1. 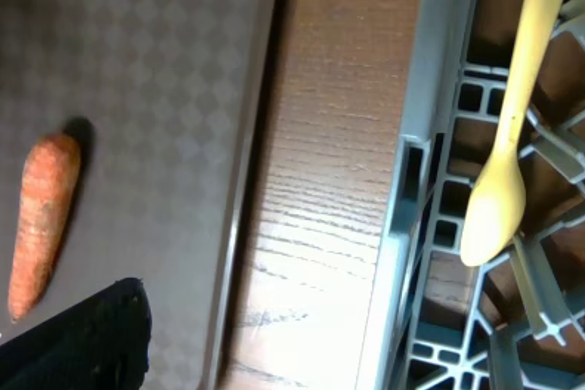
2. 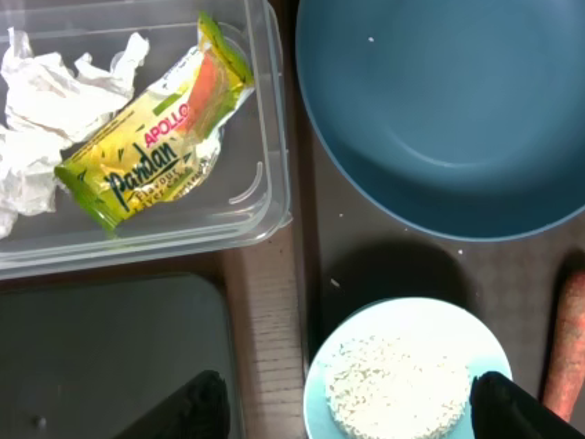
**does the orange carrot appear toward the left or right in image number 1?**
left

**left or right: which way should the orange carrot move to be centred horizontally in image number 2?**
left

